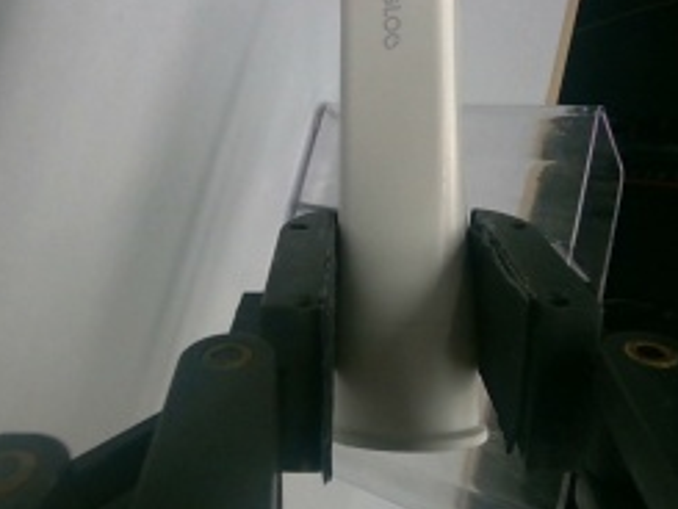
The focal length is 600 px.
Q1. Find the real distance, not the image one, between the surface at (89, 203) and the surface at (62, 159). Measure in centimetres.
A1. 1.3 cm

Q2. How much farther away does the surface at (62, 159) sit than the surface at (521, 383), in centimetres?
A2. 7.2 cm

Q3. i need the depth for the surface at (89, 29)
Measure in centimetres.
A3. 14.5 cm

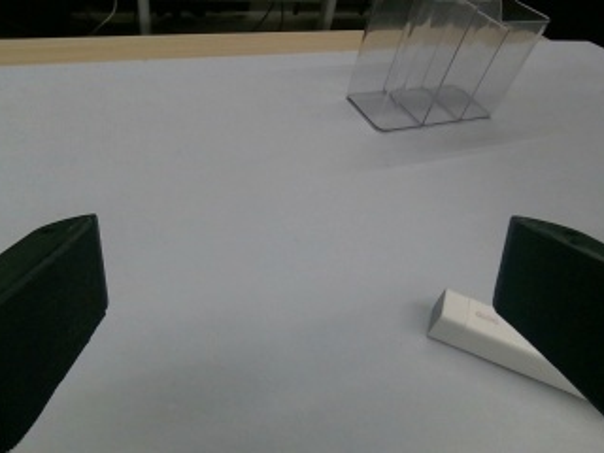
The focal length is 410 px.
Q4. Find the real distance, not the image one, between the surface at (593, 297) and the surface at (357, 191). Measure in centimetres.
A4. 21.0 cm

Q5. How much farther away does the surface at (520, 44) sit than the surface at (17, 329), in centimetres?
A5. 26.9 cm

Q6. i need the depth for the surface at (357, 191)
Measure in centimetres.
A6. 28.0 cm

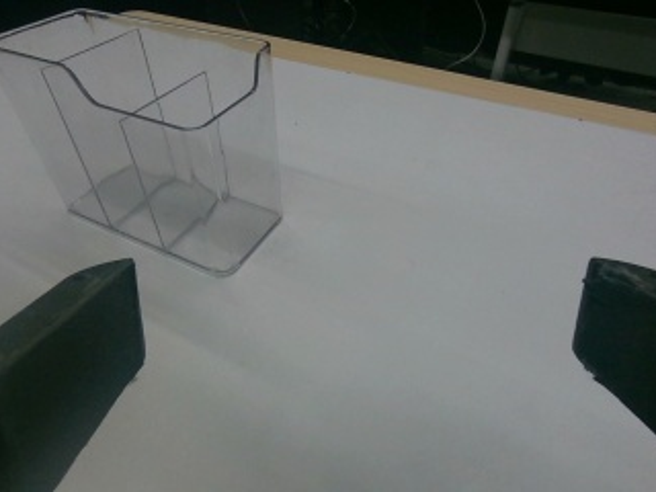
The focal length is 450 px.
Q7. Find the real distance, not the image one, between the surface at (146, 214) and the surface at (411, 390). Measure in centimetres.
A7. 15.4 cm

Q8. i need the depth for the surface at (146, 214)
Measure in centimetres.
A8. 22.5 cm

